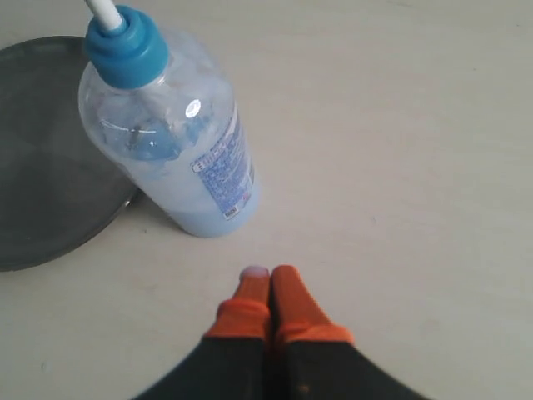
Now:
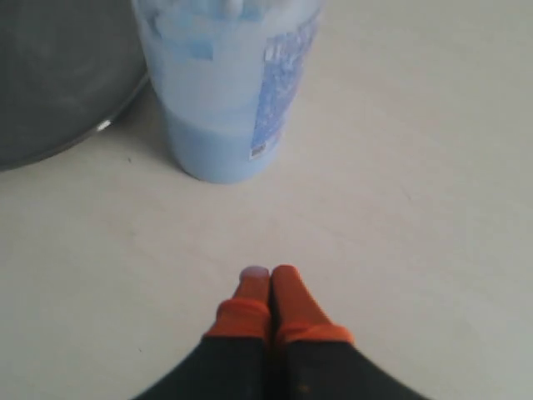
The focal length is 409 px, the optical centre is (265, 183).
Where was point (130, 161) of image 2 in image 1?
[146, 232]
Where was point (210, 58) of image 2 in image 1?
[158, 180]
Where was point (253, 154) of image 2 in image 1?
[228, 215]
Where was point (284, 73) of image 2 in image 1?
[218, 170]
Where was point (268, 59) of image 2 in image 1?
[197, 170]
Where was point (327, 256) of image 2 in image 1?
[309, 280]
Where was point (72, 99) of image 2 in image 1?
[97, 193]
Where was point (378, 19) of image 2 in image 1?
[329, 66]
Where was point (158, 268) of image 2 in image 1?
[178, 313]
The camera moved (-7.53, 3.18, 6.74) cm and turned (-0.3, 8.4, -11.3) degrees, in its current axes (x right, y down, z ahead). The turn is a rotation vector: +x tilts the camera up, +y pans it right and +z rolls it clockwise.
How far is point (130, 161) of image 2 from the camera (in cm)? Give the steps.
Match in image 1: (146, 232)
Lens distortion: small
Without the rotation = (146, 232) rotated by (0.3, -8.4, 11.3) degrees = (70, 201)
Shift in x = 70 - 130 = -60 px
Pixels from centre = 70 - 265 = -195 px
Depth = (focal length * move right - pixels from centre * move ahead) / shift = (409 * (-7.53) - (-195) * 6.74) / (-60) = (-3079.77 - (-1314.3)) / (-60) = -1765.47 / (-60) = 29.4 cm
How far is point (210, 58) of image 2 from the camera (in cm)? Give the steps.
Match in image 1: (158, 180)
Lens distortion: small
Without the rotation = (158, 180) rotated by (0.3, -8.4, 11.3) degrees = (94, 150)
Shift in x = 94 - 210 = -116 px
Pixels from centre = 94 - 265 = -171 px
Depth = (focal length * move right - pixels from centre * move ahead) / shift = (409 * (-7.53) - (-171) * 6.74) / (-116) = (-3079.77 - (-1152.54)) / (-116) = -1927.23 / (-116) = 16.6 cm
